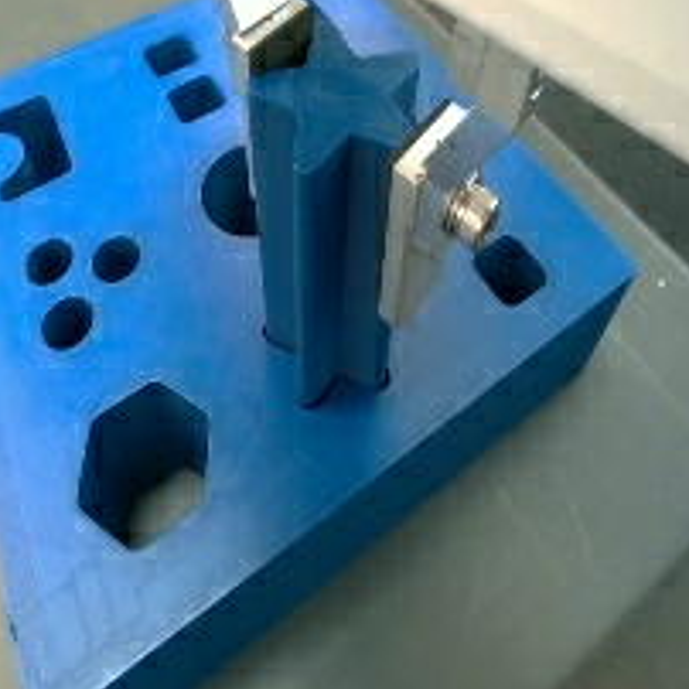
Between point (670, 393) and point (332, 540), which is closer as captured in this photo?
point (332, 540)

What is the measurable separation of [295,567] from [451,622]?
0.07 metres

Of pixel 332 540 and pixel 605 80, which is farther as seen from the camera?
pixel 332 540

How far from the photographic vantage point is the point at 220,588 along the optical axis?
15.0 centimetres

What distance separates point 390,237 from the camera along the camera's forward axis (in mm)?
113

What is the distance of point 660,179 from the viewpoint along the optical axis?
0.936 ft

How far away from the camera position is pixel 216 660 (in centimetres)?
17.7

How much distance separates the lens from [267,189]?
0.424ft

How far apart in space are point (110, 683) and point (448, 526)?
12.9cm

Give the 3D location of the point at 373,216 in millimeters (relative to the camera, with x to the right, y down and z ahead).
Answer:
(6, -21, 117)

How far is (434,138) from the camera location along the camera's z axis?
0.10 m

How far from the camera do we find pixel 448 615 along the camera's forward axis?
0.20m

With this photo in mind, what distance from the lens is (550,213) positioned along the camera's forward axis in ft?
0.73

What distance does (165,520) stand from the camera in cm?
20.8

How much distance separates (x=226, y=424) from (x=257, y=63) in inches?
3.54

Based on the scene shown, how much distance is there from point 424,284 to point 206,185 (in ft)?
0.45

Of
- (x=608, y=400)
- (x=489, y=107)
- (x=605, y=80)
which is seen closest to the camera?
(x=605, y=80)

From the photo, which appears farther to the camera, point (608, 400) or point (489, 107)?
point (608, 400)

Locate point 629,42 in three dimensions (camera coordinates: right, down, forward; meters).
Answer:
(0.038, -0.030, 0.073)

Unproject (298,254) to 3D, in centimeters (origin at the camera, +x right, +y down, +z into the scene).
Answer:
(-1.0, -1.5, 11.8)

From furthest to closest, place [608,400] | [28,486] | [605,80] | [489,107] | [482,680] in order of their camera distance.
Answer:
[608,400] → [482,680] → [28,486] → [489,107] → [605,80]

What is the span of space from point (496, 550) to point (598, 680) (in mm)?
46

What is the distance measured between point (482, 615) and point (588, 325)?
0.306ft
